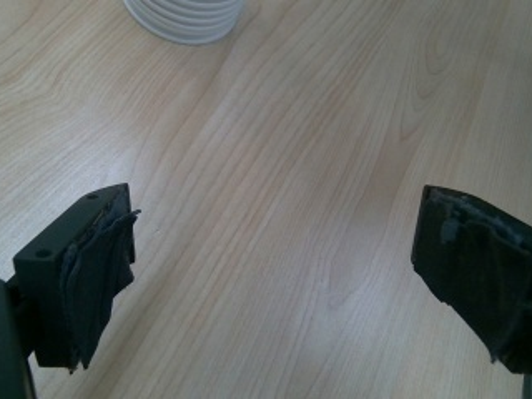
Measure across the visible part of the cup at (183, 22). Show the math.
Physical size ~ 5.5 cm
Edges: (138, 22), (235, 22)
Size in pixels = 235 - 138 = 97 px
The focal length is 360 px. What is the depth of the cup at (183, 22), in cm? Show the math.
Distance = focal length * physical size / size in pixels = 360 * 5.5 / 97 = 20.4 cm
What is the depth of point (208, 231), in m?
0.177
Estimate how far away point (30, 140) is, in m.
0.165
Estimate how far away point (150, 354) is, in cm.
15.1
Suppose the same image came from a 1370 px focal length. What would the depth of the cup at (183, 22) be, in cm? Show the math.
Distance = focal length * physical size / size in pixels = 1370 * 5.5 / 97 = 77.7 cm
